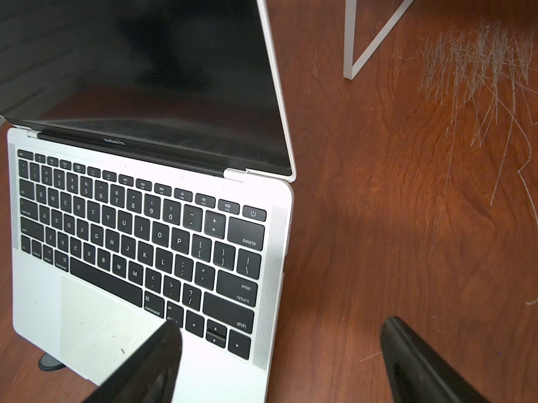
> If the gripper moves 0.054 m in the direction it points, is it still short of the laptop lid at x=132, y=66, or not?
Yes
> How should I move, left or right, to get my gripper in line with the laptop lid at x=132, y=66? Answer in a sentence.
Relative to the end effector, the laptop lid at x=132, y=66 falls on the left.
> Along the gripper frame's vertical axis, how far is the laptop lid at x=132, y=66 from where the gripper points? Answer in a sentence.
For the arm to point straight at the laptop lid at x=132, y=66, its up/down shift in the gripper frame is 0.086 m up.
